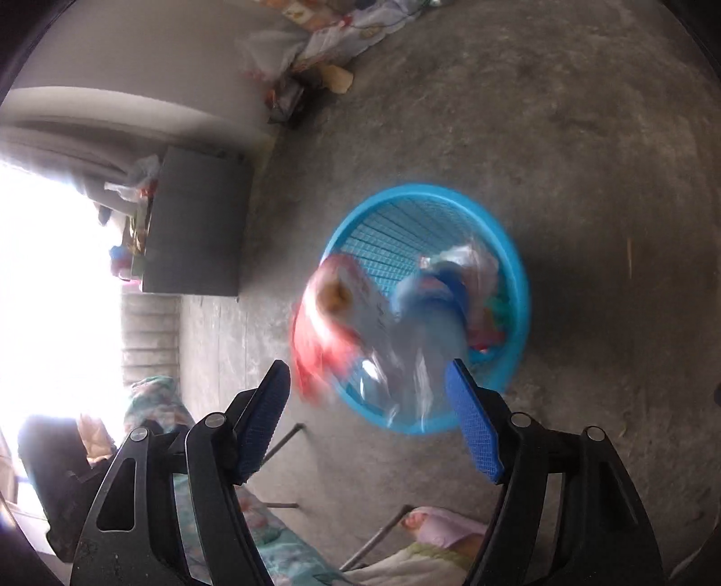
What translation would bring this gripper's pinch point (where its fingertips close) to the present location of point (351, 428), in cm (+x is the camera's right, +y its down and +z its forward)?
(-4.2, 28.4, 49.2)

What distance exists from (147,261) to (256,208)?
0.47 m

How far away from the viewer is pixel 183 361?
186.6cm

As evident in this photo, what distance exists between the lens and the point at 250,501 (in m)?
0.29

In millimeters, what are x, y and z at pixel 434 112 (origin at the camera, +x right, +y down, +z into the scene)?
(147, -410, 508)

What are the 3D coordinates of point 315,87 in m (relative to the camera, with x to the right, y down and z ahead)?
(-0.182, -0.715, 0.739)

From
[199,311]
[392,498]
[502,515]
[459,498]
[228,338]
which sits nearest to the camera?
[502,515]

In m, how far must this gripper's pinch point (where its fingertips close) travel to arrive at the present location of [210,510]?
0.10

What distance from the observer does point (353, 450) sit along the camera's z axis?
615mm

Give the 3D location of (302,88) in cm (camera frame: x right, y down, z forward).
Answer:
(-21.8, -68.5, 70.5)

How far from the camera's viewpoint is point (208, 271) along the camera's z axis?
94.0cm

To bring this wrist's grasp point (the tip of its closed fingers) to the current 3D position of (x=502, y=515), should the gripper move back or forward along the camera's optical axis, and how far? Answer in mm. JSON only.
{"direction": "back", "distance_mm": 85}

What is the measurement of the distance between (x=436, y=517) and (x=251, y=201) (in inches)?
48.03

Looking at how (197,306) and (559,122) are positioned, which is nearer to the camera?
(559,122)

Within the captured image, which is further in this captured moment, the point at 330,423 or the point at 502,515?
the point at 330,423

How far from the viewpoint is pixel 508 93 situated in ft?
1.29

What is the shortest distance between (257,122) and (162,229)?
0.55m

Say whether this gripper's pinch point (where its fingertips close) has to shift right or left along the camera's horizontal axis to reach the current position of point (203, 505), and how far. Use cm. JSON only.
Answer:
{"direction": "left", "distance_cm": 4.2}

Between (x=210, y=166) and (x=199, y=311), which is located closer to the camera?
(x=210, y=166)

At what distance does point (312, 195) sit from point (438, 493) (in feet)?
2.73

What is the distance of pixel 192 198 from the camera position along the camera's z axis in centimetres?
85.1

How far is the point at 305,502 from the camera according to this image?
2.419 feet

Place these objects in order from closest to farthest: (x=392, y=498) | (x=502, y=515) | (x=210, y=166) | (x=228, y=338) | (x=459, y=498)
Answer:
1. (x=502, y=515)
2. (x=459, y=498)
3. (x=392, y=498)
4. (x=210, y=166)
5. (x=228, y=338)

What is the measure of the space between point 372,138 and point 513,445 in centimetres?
70.9

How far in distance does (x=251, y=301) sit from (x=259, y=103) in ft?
2.63

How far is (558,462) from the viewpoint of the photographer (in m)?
0.06

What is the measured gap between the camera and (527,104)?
37.4 centimetres
